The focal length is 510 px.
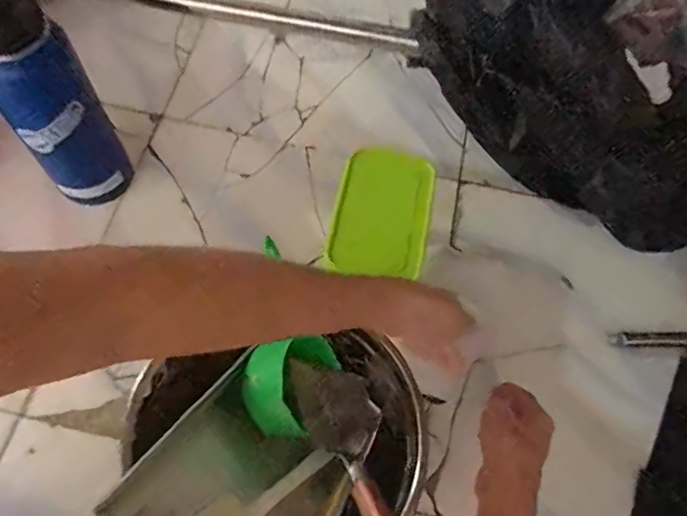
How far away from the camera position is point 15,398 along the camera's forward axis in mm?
491

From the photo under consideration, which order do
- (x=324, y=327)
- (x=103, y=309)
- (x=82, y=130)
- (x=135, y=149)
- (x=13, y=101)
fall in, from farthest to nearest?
(x=135, y=149), (x=82, y=130), (x=13, y=101), (x=324, y=327), (x=103, y=309)

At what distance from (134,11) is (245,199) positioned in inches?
13.58

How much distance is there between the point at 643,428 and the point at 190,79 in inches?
26.91

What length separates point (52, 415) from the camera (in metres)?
0.493

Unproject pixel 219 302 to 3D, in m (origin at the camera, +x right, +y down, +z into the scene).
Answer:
(-0.068, 0.024, 0.277)

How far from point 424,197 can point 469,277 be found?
0.378 ft

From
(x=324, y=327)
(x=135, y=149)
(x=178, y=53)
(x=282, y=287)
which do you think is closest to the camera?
(x=282, y=287)

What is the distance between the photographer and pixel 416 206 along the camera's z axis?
517 millimetres

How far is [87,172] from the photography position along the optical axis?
1.857ft

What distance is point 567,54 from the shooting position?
543 millimetres

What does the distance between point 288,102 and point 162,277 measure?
1.690 ft

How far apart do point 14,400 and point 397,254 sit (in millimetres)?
402

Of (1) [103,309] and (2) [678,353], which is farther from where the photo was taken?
(2) [678,353]

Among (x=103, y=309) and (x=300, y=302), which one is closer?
(x=103, y=309)

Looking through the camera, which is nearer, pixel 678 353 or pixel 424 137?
pixel 678 353

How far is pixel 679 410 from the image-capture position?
528 millimetres

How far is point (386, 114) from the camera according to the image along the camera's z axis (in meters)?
0.710

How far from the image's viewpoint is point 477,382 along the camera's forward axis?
54.9 cm

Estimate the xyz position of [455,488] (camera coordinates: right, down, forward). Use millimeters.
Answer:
(110, 227, 495)

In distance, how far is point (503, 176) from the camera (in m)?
0.671

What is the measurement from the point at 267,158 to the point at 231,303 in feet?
1.362

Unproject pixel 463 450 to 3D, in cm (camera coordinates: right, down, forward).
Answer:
(12.2, 19.7, 51.7)
